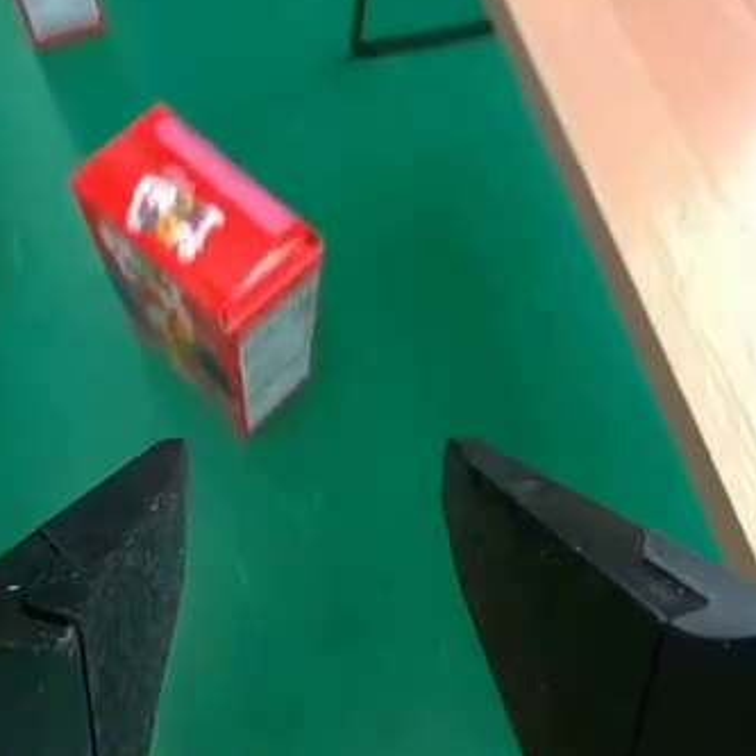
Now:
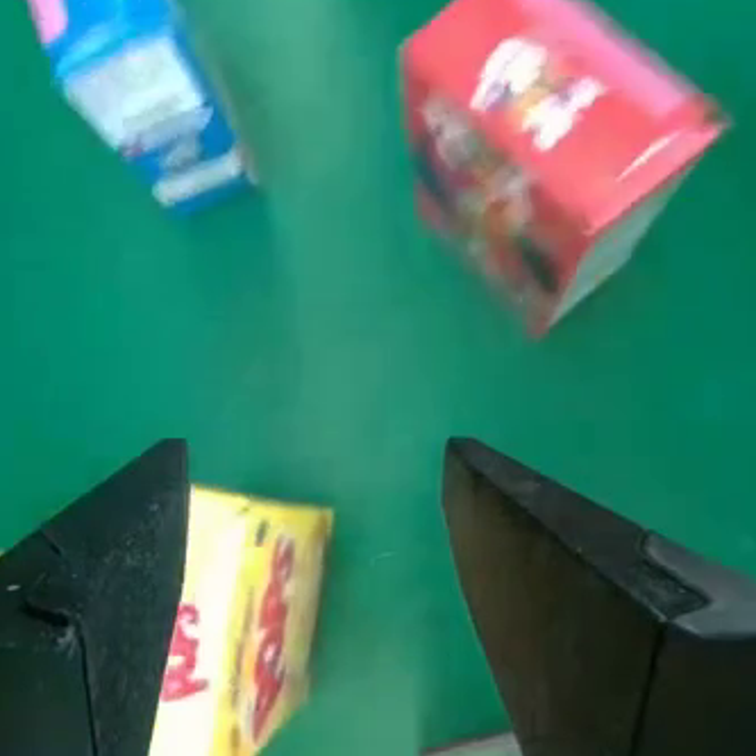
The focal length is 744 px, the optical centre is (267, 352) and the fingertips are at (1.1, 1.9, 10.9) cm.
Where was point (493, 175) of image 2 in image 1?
[162, 289]
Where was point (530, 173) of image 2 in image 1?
[179, 282]
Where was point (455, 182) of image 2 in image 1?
[141, 299]
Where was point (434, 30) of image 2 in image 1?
[92, 165]
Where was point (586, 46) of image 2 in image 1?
[210, 180]
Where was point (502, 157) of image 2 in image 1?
[158, 270]
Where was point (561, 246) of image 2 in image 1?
[218, 346]
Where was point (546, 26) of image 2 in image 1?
[177, 163]
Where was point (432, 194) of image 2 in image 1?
[131, 311]
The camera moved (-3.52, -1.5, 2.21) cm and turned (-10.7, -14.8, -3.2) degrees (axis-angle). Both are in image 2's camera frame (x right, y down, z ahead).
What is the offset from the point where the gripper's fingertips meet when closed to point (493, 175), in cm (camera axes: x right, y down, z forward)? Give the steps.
Match in image 1: (162, 289)
Lens distortion: small
With the camera's turn undone = (162, 289) rotated by (10.7, 14.8, 3.2) degrees = (363, 144)
Shift in x = 363 − 493 = -130 px
Pixels from centre = 363 − 267 = 96 px
Depth = (focal length × move right − pixels from centre × move ahead) ÷ shift = (744 × (-3.52) − 96 × 2.21) ÷ (-130) = (-2618.88 − 212.16) ÷ (-130) = -2831.04 ÷ (-130) = 21.8 cm
Right of the camera = (x − centre x) × depth ÷ focal length = (493 − 267) × 21.8 ÷ 744 = 6.6 cm
Down from the camera = (y − centre y) × depth ÷ focal length = (175 − 352) × 21.8 ÷ 744 = -5.2 cm
From the fingertips = (right, down, depth) − fingertips = (6.6, -5.2, 21.8) − (1.1, 1.9, 10.9) = (5.5, -7.1, 10.9) cm
Between the fingers? no
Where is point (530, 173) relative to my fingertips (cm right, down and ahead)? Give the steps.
Match in image 1: (179, 282)
Lens distortion: small
With the camera's turn undone = (179, 282) rotated by (10.7, 14.8, 3.2) degrees = (381, 137)
Shift in x = 381 − 530 = -149 px
Pixels from centre = 381 − 267 = 114 px
Depth = (focal length × move right − pixels from centre × move ahead) ÷ shift = (744 × (-3.52) − 114 × 2.21) ÷ (-149) = (-2618.88 − 251.94) ÷ (-149) = -2870.82 ÷ (-149) = 19.3 cm
Right of the camera = (x − centre x) × depth ÷ focal length = (530 − 267) × 19.3 ÷ 744 = 6.8 cm
Down from the camera = (y − centre y) × depth ÷ focal length = (173 − 352) × 19.3 ÷ 744 = -4.6 cm
From the fingertips = (right, down, depth) − fingertips = (6.8, -4.6, 19.3) − (1.1, 1.9, 10.9) = (5.7, -6.5, 8.4) cm
Between the fingers? no
